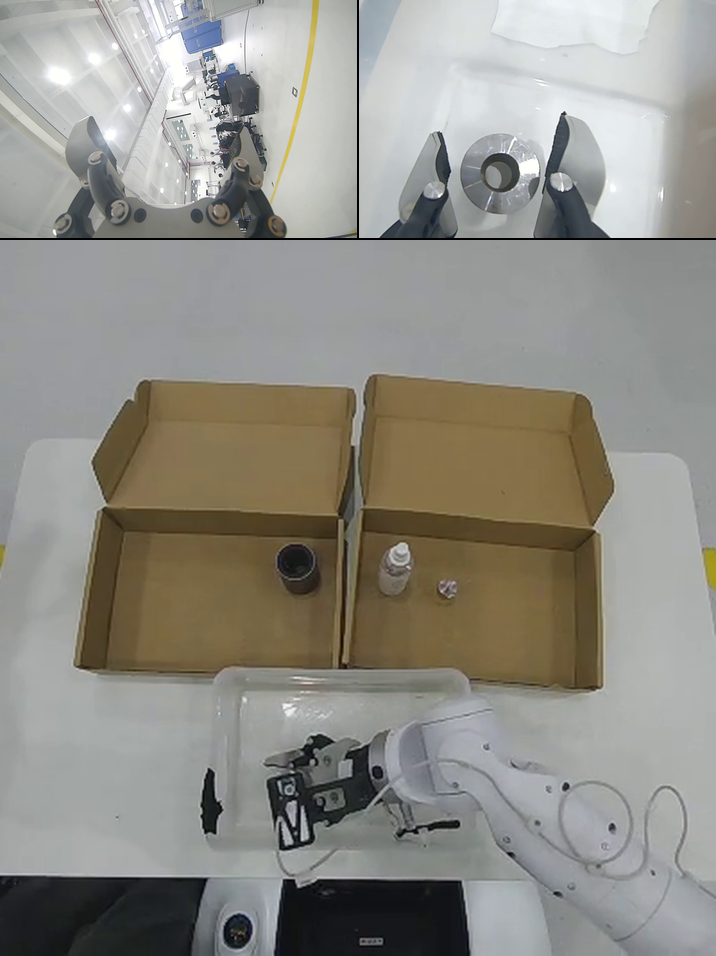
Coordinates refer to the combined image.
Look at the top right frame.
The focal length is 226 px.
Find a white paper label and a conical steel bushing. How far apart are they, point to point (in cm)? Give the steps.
White paper label: at (575, 10), depth ≈ 10.4 cm
Conical steel bushing: at (500, 195), depth ≈ 10.5 cm
Gap across the image ≈ 9.4 cm
Depth gap = 10.5 - 10.4 = 0.1 cm
Straight-line distance = √(gap across the image² + depth gap²) = √(9.4² + 0.1²) = 9.4 cm
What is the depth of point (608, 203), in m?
0.154
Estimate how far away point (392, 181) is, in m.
0.149
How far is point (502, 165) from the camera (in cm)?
11.4
